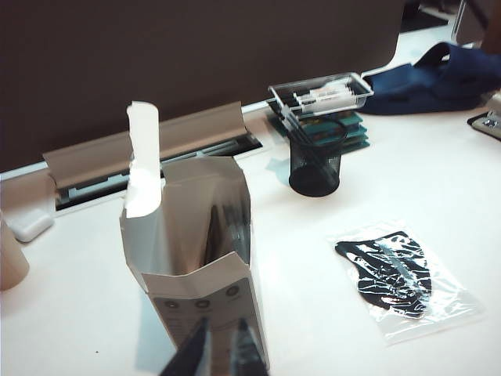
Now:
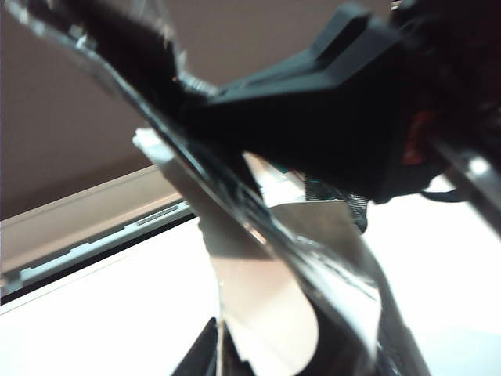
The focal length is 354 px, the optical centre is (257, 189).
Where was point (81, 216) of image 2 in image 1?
[117, 153]
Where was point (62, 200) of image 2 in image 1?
[103, 139]
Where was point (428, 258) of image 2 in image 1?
[375, 216]
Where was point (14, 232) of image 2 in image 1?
[66, 159]
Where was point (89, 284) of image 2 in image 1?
[120, 204]
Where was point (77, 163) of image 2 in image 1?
[117, 110]
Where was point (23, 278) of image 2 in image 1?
[69, 195]
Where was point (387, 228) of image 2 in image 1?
[352, 190]
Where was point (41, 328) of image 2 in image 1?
[84, 229]
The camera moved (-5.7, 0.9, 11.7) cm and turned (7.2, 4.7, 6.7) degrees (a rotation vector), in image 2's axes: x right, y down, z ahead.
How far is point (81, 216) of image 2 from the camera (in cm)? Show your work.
Same point in image 1: (117, 153)
Lens distortion: small
Without the rotation = (117, 153) rotated by (-7.2, -4.7, -6.7) degrees = (82, 216)
Disparity in x = 82 − 81 = 1 px, too small to triangulate
Depth by eye ≈ 51.7 cm
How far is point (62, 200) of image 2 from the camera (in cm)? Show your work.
Same point in image 1: (103, 139)
Lens distortion: small
Without the rotation = (103, 139) rotated by (-7.2, -4.7, -6.7) degrees = (66, 203)
Disparity in x = 66 − 62 = 4 px, too small to triangulate
Depth by eye ≈ 49.8 cm
